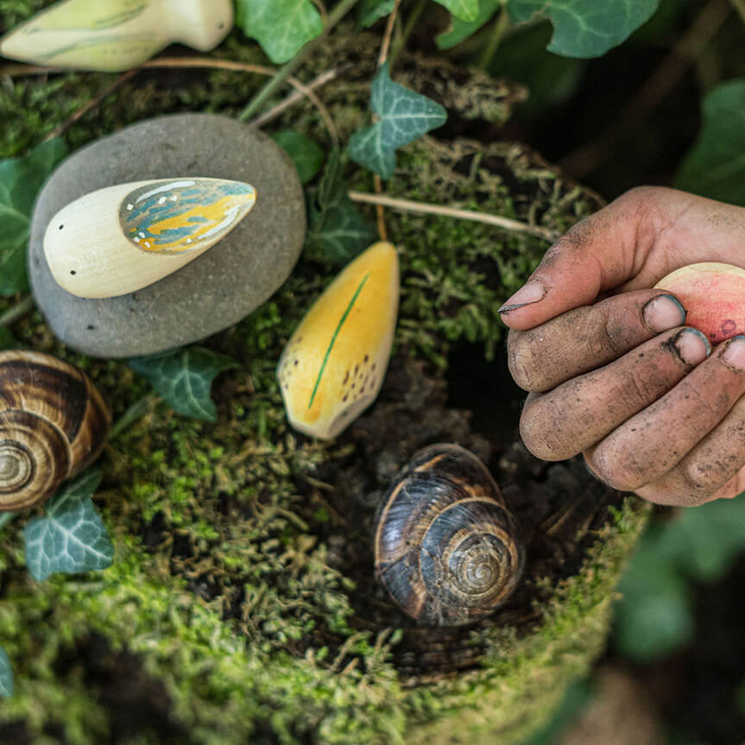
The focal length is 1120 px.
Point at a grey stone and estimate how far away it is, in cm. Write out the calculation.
Pixel: (206, 274)
Endpoints: (53, 331), (284, 154)
Size in the image = sqrt((284 - 53)^2 + (331 - 154)^2) = 291 px
True size: about 6.3 cm
Depth = focal length * true size / size in the image = 1120 * 6.3 / 291 = 24.2 cm
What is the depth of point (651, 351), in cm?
20.5
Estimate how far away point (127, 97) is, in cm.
28.0
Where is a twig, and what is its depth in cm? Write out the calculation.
Pixel: (453, 213)
Endpoints: (348, 192), (558, 234)
Size in the image = sqrt((558 - 348)^2 + (234 - 192)^2) = 214 px
True size: about 5.1 cm
Depth = focal length * true size / size in the image = 1120 * 5.1 / 214 = 26.7 cm
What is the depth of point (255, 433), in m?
0.265
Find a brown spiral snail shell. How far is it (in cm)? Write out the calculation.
Pixel: (447, 539)
Endpoints: (437, 445), (456, 624)
Size in the image = sqrt((456 - 437)^2 + (624 - 445)^2) = 180 px
True size: about 3.9 cm
Depth = focal length * true size / size in the image = 1120 * 3.9 / 180 = 24.3 cm
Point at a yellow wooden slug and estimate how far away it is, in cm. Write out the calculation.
Pixel: (342, 345)
Endpoints: (304, 432), (388, 242)
Size in the image = sqrt((388 - 304)^2 + (432 - 242)^2) = 208 px
True size: about 4.6 cm
Depth = focal length * true size / size in the image = 1120 * 4.6 / 208 = 24.8 cm
